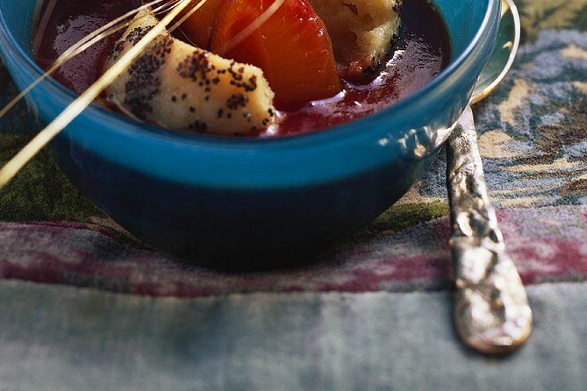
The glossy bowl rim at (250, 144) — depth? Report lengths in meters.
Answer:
0.412 m
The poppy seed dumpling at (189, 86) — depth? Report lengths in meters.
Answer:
0.436 m
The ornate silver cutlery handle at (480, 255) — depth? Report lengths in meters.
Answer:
0.436 m
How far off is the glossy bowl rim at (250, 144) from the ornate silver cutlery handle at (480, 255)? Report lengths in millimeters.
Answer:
66 mm
